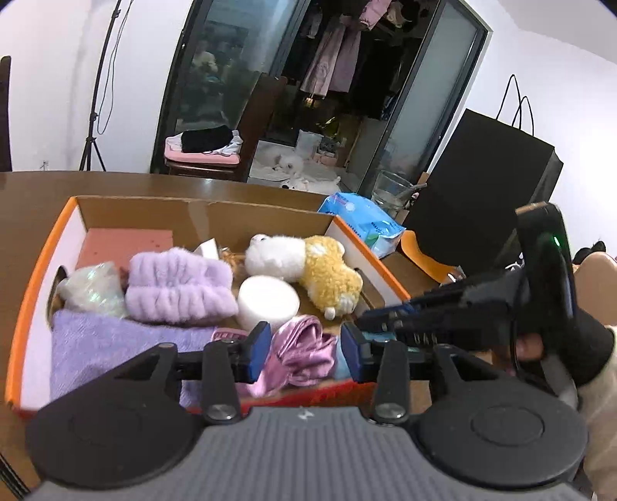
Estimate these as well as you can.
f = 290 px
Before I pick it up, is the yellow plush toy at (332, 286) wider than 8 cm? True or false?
false

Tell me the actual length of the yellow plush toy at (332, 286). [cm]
9.9 cm end to end.

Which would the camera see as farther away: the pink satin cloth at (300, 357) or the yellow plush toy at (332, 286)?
That would be the yellow plush toy.

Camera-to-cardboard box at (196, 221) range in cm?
30.5 cm, roughly.

